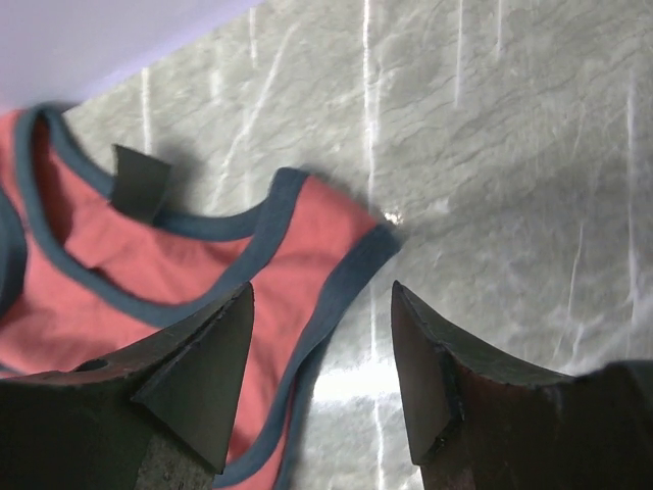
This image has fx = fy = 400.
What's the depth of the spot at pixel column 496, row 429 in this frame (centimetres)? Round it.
Its depth is about 5 cm.
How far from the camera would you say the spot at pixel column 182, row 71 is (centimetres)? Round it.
It's roughly 24 cm from the lens.
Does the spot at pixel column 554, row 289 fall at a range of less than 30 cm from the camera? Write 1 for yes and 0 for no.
1
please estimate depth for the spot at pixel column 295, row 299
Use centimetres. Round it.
22 cm, roughly.
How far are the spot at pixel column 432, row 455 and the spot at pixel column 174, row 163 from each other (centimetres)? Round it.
Close to 22 cm.
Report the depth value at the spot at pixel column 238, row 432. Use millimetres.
Somewhere near 250 mm.
